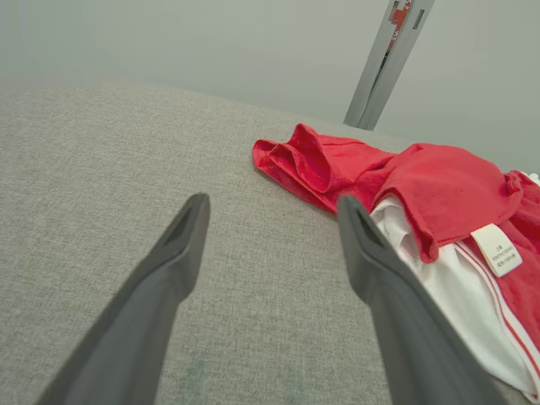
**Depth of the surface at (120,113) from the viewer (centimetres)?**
30.8

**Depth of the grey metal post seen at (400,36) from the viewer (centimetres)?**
60.0

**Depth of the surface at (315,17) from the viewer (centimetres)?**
58.7

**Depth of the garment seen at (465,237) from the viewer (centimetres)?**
20.9

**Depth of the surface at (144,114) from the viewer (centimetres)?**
31.5

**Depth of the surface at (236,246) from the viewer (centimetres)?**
21.0

